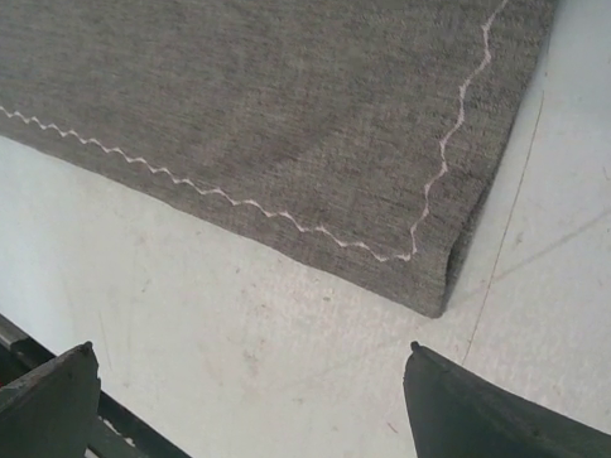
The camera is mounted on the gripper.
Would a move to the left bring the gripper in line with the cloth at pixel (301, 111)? No.
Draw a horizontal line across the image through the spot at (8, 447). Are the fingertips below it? No.
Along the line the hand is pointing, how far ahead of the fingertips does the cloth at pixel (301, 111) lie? About 155 mm along the axis.
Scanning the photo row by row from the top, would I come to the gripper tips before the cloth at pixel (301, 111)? No.
